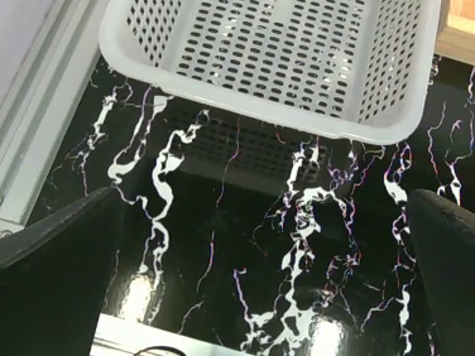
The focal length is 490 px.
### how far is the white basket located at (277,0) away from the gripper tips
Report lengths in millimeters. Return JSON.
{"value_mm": 419}

